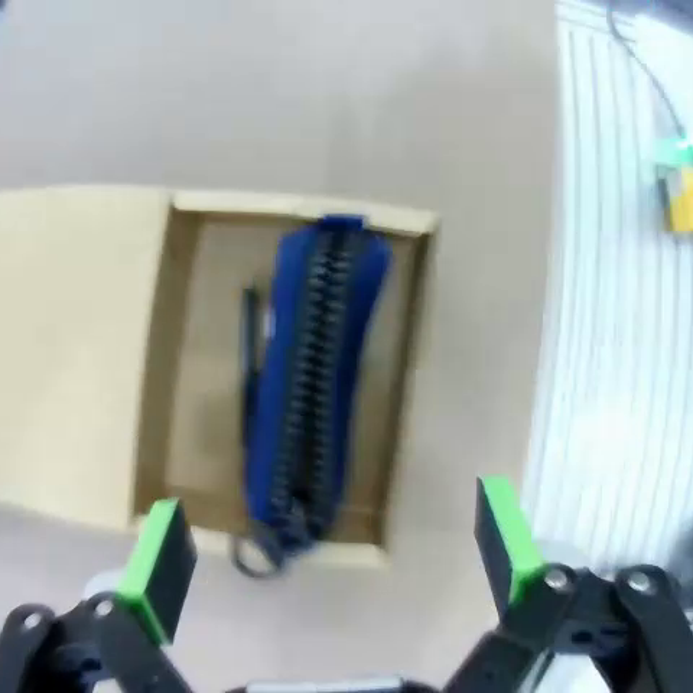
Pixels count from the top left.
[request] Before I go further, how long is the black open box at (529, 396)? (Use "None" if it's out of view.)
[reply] None
[request] Distance of the open-flapped box at (48, 360) from the lens? (Use "None" if it's out of view.)
[reply] 0.337 meters.
[request] what depth is the navy pouch at (315, 376) at
(Use "None" if it's out of view.)
[reply] 0.311 meters.
